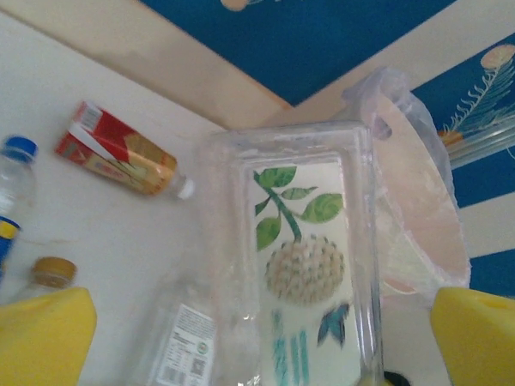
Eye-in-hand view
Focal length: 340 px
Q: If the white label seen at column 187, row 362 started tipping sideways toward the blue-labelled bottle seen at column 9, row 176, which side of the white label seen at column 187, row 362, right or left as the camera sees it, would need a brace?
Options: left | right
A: left
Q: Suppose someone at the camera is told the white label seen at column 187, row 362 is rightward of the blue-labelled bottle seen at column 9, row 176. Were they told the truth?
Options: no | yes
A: yes
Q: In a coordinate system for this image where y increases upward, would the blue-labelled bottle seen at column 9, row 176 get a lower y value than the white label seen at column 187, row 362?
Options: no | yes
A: no
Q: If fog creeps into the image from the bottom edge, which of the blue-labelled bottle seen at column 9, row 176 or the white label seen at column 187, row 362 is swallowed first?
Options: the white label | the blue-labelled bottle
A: the white label
